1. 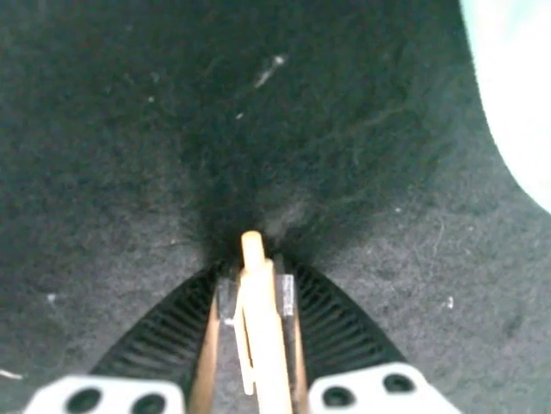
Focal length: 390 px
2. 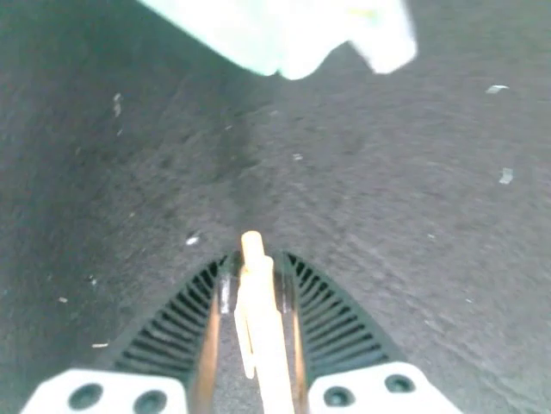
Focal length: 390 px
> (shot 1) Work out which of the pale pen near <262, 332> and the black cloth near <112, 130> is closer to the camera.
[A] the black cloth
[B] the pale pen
[A] the black cloth
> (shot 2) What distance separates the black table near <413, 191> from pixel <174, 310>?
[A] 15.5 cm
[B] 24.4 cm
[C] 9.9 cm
[A] 15.5 cm
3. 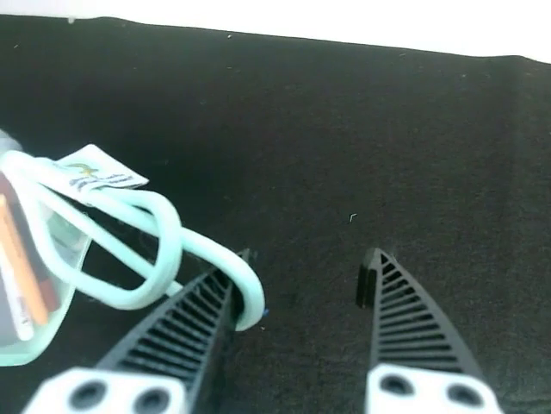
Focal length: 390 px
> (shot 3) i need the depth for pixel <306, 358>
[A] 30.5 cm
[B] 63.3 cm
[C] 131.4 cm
[A] 30.5 cm
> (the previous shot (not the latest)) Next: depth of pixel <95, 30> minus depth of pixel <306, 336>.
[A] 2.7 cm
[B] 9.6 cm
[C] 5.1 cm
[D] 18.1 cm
[B] 9.6 cm
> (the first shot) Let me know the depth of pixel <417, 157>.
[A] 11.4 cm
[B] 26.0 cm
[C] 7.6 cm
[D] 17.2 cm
[A] 11.4 cm
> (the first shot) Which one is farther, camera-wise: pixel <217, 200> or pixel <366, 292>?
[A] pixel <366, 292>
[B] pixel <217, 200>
[A] pixel <366, 292>
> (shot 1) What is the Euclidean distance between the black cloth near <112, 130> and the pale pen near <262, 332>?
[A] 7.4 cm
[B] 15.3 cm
[A] 7.4 cm
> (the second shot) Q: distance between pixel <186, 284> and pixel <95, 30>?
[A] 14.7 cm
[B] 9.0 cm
[A] 14.7 cm
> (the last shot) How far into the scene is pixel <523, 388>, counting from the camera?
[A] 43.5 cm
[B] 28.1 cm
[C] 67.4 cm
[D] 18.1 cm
[B] 28.1 cm
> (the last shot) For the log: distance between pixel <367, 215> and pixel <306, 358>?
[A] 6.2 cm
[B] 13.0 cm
[B] 13.0 cm
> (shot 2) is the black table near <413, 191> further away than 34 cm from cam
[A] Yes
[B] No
[B] No
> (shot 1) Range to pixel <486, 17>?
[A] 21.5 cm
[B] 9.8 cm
[B] 9.8 cm
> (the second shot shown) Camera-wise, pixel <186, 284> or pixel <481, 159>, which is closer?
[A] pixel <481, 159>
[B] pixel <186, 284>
[B] pixel <186, 284>
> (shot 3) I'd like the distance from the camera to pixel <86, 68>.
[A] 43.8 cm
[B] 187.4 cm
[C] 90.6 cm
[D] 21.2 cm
[A] 43.8 cm
